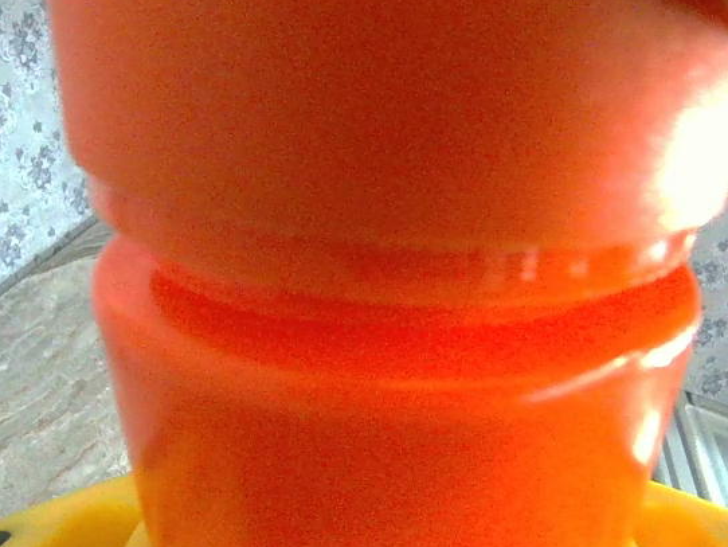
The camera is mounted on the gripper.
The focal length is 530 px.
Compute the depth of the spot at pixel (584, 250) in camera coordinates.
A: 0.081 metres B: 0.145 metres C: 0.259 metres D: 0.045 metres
D

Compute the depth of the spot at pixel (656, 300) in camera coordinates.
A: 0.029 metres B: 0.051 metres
B

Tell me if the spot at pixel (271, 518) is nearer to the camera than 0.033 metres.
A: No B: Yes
A

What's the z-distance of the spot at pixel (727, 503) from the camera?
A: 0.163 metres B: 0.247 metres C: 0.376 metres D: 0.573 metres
D

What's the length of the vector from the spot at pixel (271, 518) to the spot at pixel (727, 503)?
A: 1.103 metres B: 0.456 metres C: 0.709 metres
C

